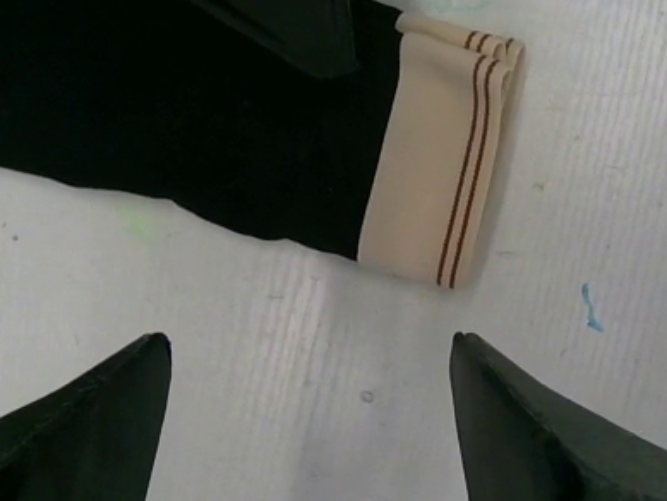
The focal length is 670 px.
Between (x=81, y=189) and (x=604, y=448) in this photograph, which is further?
(x=81, y=189)

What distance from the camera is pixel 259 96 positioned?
0.220 m

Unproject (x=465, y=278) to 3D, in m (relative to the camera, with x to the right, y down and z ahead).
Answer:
(0.043, 0.009, 0.219)

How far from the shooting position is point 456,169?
0.705ft

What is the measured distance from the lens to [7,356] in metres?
0.257

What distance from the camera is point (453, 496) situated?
0.758 feet

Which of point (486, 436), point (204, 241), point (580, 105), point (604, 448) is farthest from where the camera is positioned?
point (204, 241)

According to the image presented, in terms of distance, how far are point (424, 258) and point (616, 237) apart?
6.1 cm

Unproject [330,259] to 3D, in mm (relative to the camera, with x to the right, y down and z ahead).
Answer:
(-1, 3, 229)

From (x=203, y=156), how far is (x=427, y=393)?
111 mm

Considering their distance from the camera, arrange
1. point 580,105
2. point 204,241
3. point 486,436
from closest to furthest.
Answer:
point 486,436 < point 580,105 < point 204,241

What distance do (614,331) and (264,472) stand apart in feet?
0.427

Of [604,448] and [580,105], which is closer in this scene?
[604,448]

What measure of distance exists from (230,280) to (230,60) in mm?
75

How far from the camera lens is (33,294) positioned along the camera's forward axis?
0.825 feet

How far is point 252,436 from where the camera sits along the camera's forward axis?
0.791 ft

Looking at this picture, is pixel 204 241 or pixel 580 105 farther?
pixel 204 241

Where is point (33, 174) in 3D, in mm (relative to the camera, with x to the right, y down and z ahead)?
(-110, -28, 245)

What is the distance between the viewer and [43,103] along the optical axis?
23.5 centimetres

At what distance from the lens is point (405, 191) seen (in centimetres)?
21.9

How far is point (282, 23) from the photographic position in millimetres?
168

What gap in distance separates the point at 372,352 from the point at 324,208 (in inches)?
2.05

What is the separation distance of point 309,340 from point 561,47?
127 millimetres
